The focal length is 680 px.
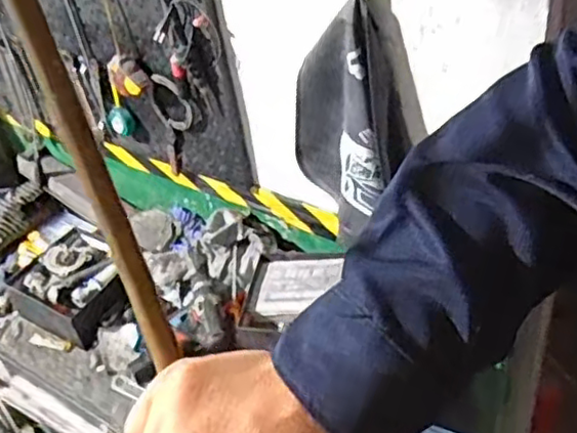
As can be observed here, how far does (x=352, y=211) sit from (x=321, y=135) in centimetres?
14.5

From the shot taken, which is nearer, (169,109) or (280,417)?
(280,417)

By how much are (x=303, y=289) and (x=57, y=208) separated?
0.878 metres

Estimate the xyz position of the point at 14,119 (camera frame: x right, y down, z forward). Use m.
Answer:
(-0.740, -0.265, 1.858)

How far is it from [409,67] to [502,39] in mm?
149

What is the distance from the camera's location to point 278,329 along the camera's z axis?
127.0cm

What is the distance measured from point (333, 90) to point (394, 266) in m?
0.788

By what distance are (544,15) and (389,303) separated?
699mm

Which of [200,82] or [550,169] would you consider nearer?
[550,169]

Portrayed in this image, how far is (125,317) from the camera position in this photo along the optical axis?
141.6cm

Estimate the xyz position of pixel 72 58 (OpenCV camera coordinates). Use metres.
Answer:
(-0.474, -0.347, 1.490)

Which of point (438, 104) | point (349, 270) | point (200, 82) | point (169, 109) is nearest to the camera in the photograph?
point (349, 270)

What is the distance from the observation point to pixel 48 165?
1.892 m

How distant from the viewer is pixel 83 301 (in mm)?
1417

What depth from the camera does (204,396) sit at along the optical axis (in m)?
0.297

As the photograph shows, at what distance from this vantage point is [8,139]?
1919 millimetres

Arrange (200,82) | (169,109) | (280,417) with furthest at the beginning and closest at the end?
(169,109)
(200,82)
(280,417)

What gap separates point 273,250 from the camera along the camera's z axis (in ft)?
4.654

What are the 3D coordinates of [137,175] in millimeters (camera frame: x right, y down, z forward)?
(-374, -103, 1700)

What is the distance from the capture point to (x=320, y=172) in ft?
4.005

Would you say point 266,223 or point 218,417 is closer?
point 218,417

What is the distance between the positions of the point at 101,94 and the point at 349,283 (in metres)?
1.291

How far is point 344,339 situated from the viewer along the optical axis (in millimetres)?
298
